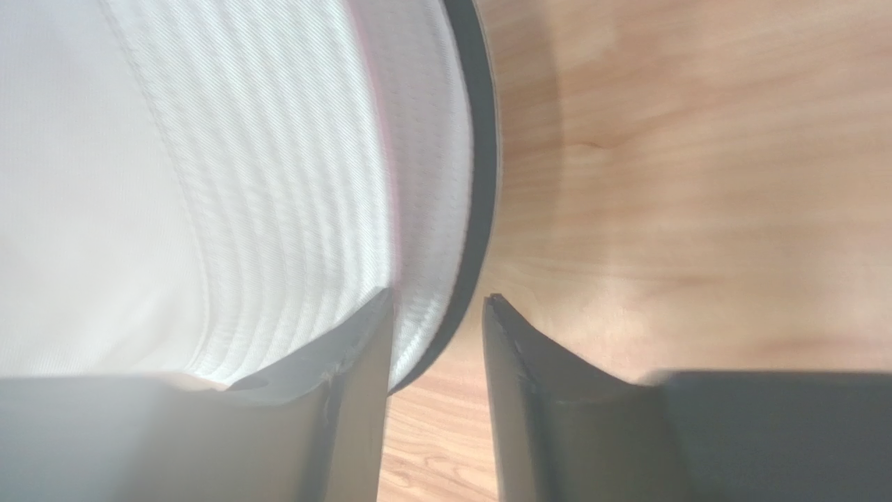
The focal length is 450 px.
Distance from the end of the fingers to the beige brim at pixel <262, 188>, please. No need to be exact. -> 7 centimeters
